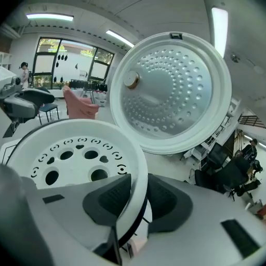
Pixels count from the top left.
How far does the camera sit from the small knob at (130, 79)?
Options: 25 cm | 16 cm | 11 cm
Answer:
16 cm
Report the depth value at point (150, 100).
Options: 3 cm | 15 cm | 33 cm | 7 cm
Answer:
15 cm
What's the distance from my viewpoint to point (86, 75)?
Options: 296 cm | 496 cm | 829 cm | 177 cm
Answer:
296 cm
